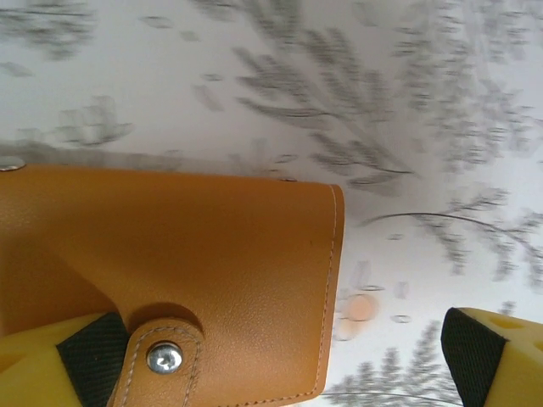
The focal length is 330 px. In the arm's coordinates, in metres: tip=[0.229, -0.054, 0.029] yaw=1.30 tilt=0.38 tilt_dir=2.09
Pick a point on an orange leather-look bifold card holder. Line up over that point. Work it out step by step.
Orange leather-look bifold card holder: at (214, 266)
Spot straight below the gripper: (273, 311)
Gap right in the image ≈ -0.017 m
Gap up in the image ≈ 0.017 m
Image right, in the arm's axes = (cos(yaw), sin(yaw)) = (cos(1.30), sin(1.30)) = (0.267, 0.964)
Image up, in the arm's axes = (-sin(yaw), cos(yaw)) = (-0.964, 0.267)
Move = gap right · image right + gap up · image up = -0.017 · (0.267, 0.964) + 0.017 · (-0.964, 0.267) = (-0.021, -0.012) m
New position = tip + move = (0.229, -0.054) + (-0.021, -0.012) = (0.208, -0.066) m
Distance to move = √((-0.021)² + (-0.012)²) = 0.024 m
Lined up already (within 0.02 m)? 0.024 ≥ 0.02, so no
